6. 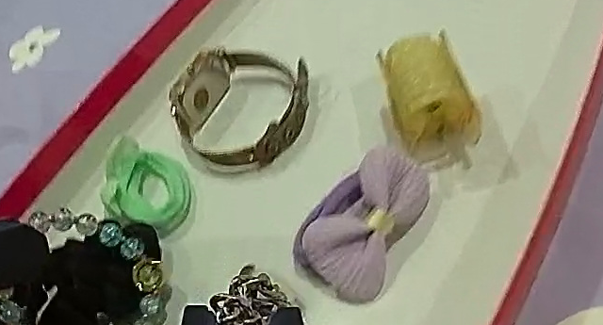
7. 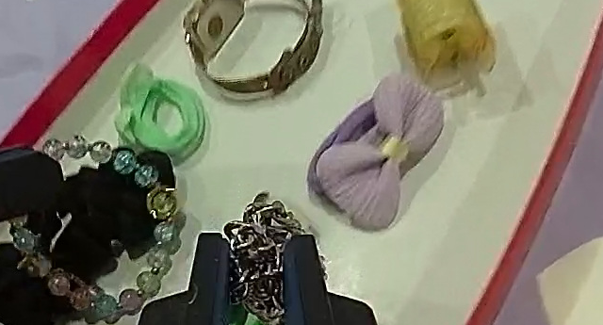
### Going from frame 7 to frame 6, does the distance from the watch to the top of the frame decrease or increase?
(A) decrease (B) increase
(B) increase

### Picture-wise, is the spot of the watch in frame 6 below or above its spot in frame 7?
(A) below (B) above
(A) below

